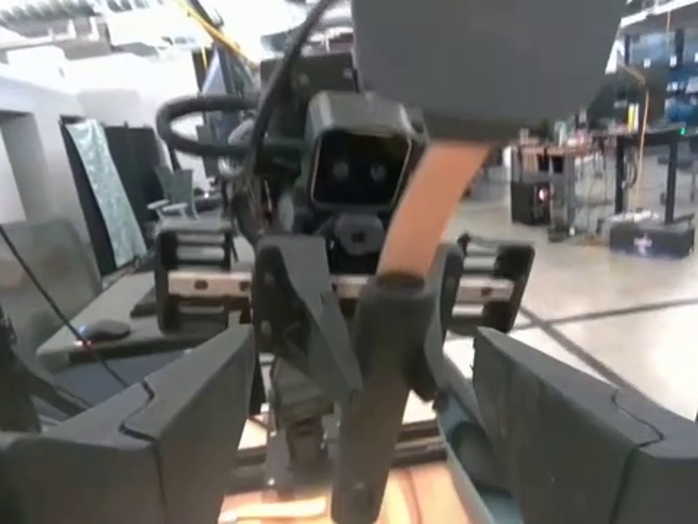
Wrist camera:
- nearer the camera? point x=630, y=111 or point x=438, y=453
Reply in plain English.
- Point x=438, y=453 is closest.
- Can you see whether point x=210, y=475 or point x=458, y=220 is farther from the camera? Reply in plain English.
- That's point x=458, y=220.
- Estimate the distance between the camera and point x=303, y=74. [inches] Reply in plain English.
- It's roughly 10.1 in from the lens.
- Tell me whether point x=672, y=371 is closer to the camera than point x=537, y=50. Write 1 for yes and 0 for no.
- 0
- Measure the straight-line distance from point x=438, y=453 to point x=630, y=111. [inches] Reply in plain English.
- It comes to 183.7 in.
